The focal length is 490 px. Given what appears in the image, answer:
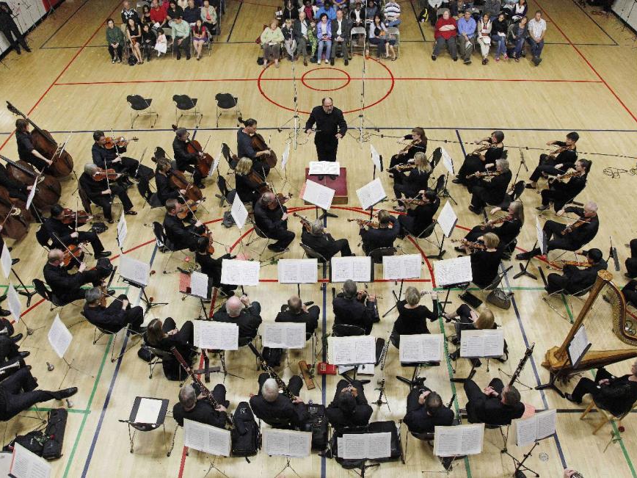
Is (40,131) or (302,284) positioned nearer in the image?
(302,284)

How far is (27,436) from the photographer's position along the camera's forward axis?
24.1 ft

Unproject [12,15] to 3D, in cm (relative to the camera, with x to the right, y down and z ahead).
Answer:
(-1103, -808, 1804)

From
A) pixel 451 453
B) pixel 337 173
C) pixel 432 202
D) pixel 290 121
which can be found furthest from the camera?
pixel 290 121

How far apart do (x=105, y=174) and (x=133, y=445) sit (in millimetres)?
5718

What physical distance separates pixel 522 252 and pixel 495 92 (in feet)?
24.0

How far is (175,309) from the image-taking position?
925 cm

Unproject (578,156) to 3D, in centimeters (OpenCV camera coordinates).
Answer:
(685, -218, 1291)

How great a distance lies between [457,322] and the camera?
7987mm

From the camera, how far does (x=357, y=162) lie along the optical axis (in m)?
12.7

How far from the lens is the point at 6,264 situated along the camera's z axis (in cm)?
856

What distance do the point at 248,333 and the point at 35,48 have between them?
16323mm

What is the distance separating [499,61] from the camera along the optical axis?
17.1m

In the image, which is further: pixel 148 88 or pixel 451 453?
pixel 148 88

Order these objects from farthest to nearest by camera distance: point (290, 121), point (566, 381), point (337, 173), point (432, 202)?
point (290, 121) → point (337, 173) → point (432, 202) → point (566, 381)

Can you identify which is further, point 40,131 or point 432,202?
point 40,131

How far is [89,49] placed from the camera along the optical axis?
59.6 feet

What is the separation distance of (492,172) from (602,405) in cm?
518

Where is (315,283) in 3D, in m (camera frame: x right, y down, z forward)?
(-0.05, 0.87, 9.63)

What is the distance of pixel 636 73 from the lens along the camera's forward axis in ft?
53.0

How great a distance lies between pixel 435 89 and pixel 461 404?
10858 mm

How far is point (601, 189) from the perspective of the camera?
11780 millimetres

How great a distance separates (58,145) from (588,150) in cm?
1353
